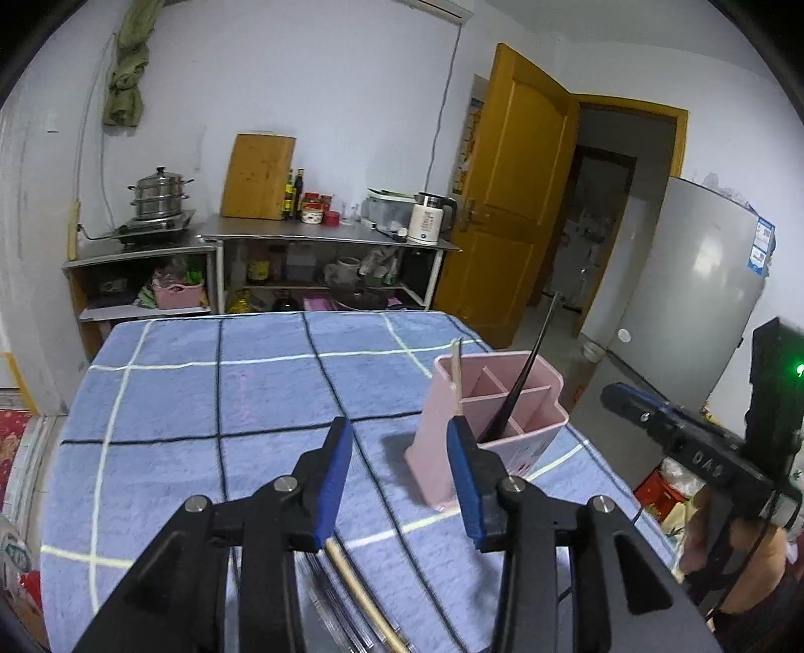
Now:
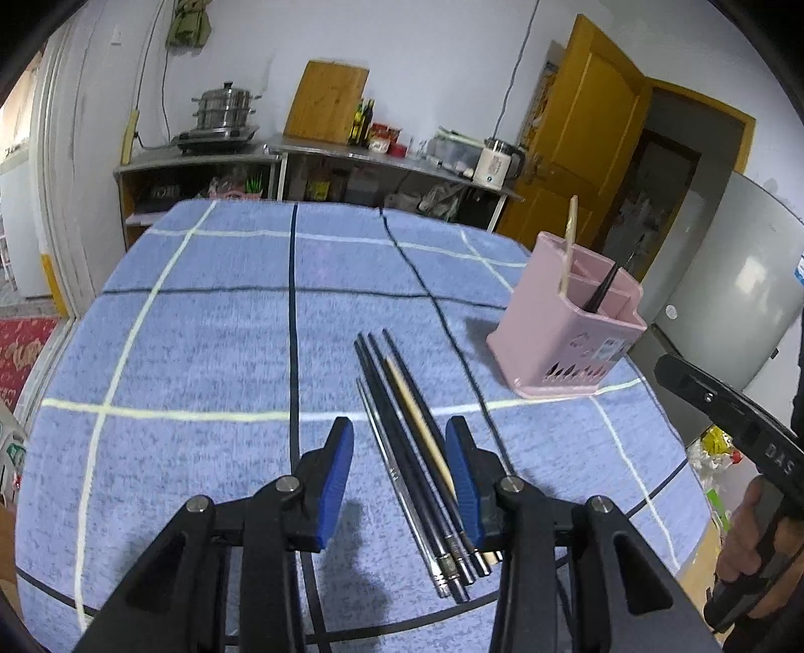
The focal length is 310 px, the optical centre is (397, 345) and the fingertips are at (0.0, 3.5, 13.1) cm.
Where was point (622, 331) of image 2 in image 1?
[536, 437]
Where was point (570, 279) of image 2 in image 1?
[468, 405]
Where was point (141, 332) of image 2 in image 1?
[103, 491]
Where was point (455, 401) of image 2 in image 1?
[370, 531]
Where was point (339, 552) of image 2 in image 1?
out of view
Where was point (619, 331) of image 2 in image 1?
[532, 439]
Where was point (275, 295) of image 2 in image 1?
[205, 443]
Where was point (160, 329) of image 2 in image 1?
[117, 487]
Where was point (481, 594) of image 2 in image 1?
out of view
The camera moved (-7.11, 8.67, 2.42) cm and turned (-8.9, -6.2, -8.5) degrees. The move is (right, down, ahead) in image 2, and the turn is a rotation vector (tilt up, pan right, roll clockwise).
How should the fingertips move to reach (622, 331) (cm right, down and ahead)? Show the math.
In image 1: (536, 437)
Lens distortion: too large to triangulate
Depth ~ 25.5 cm
Right of the camera ~ 23.0 cm
Down from the camera ~ -1.4 cm
Offset = (right, down, depth) - fingertips = (23.0, -1.4, 25.5) - (0.0, 3.5, 13.1) = (23.0, -4.9, 12.4) cm
Between the fingers? no
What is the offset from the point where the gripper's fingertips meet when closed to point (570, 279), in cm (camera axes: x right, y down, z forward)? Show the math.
In image 1: (468, 405)
Lens distortion: too large to triangulate
Depth ~ 25.7 cm
Right of the camera ~ 16.4 cm
Down from the camera ~ -6.3 cm
Offset = (right, down, depth) - fingertips = (16.4, -6.3, 25.7) - (0.0, 3.5, 13.1) = (16.4, -9.8, 12.6) cm
Between the fingers? no
